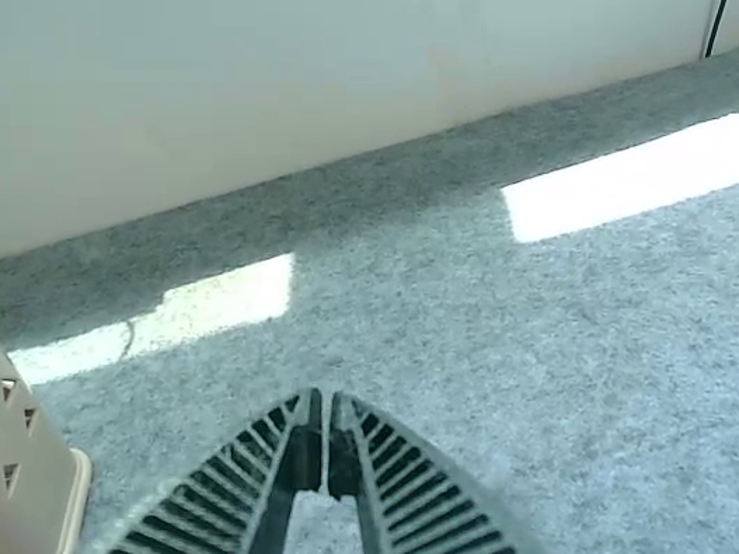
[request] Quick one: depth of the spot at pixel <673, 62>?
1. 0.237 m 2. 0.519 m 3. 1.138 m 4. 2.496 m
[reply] 2
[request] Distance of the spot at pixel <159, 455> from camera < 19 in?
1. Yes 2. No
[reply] 1
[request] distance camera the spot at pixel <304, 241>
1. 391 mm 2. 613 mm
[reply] 1
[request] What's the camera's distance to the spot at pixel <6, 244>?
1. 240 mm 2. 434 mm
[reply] 2
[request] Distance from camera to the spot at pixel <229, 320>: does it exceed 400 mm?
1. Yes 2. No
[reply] 2
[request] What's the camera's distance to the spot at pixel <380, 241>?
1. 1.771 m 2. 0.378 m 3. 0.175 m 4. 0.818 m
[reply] 2
